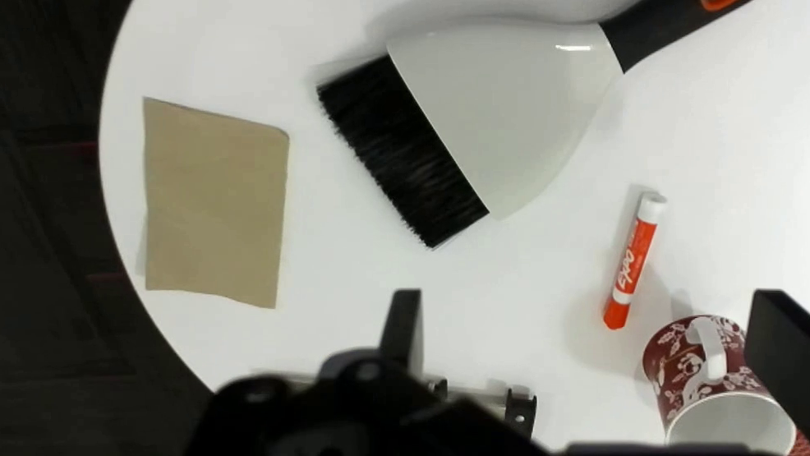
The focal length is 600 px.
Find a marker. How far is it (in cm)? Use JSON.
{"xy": [631, 263], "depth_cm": 45.7}
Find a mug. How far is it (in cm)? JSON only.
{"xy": [683, 366], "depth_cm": 45.5}
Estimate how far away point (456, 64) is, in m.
0.380
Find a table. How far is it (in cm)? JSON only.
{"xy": [802, 168], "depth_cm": 43.3}
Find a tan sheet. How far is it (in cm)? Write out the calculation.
Position in the image: (214, 205)
Endpoints: (146, 199), (284, 208)
Apparent size = sqrt((284 - 146)^2 + (208 - 199)^2) = 138 px
True size: about 10.8 cm
Depth = focal length * true size / apparent size = 600 * 10.8 / 138 = 47.0 cm
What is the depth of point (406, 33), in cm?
39.1
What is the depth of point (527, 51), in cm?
37.3
